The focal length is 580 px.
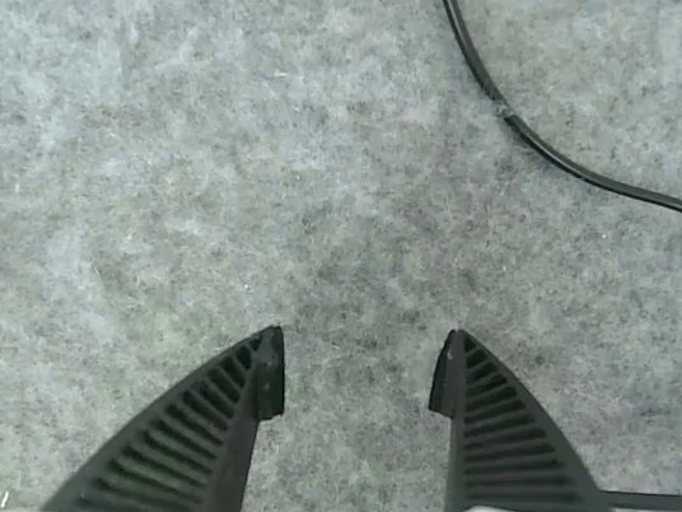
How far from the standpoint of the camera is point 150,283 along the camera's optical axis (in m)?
0.15

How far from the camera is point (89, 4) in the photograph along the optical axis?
0.16m

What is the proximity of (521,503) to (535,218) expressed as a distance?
9.4 cm

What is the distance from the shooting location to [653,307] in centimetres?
16.5

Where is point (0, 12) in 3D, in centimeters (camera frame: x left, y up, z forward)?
(9.7, 6.9, 16.0)

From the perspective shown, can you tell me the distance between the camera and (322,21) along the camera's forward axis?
0.545 ft

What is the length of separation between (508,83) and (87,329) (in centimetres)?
13.6

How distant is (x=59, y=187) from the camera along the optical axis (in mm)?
156

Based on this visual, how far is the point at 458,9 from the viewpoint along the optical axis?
0.17 metres

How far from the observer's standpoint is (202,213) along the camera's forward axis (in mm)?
158

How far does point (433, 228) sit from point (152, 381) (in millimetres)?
87

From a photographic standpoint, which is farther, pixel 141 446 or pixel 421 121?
pixel 421 121

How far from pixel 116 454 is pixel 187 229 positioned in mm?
77

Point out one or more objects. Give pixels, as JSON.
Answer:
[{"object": "black cable", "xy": [512, 121]}]

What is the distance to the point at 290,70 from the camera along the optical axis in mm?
164

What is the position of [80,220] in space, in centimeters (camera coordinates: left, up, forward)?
(7.1, 1.0, 15.5)

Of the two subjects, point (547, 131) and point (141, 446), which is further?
point (547, 131)
